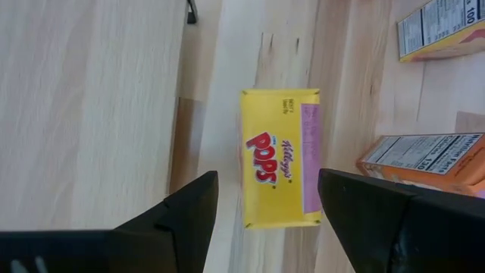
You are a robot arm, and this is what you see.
1. How much lateral travel brings the tool tip in line with the orange box at (433, 161) in centimetres? A rough figure will do. Return JSON. Positive means right.
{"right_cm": 12}
2. How far forward until the jaws are level with the orange box at (433, 161) in centimetres? A rough figure will do. Return JSON.
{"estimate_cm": 5}
3. What distance is the yellow cereal box at (280, 114) from the camera at in centimetres? A rough figure will do. Return JSON.
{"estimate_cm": 12}
4. Determine whether the gripper is lined up with the yellow cereal box at (280, 114) to a tolerance of 1 centimetre. Return JSON.
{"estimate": false}
